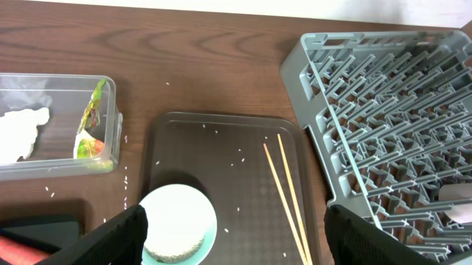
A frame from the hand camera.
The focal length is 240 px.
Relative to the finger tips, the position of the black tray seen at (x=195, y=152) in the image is higher.
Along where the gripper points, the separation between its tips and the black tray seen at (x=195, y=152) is 12 inches.
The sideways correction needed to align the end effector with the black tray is 3 inches left.
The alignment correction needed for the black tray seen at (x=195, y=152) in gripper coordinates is 3 inches left and 6 inches down.
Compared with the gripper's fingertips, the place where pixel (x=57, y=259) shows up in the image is lower.
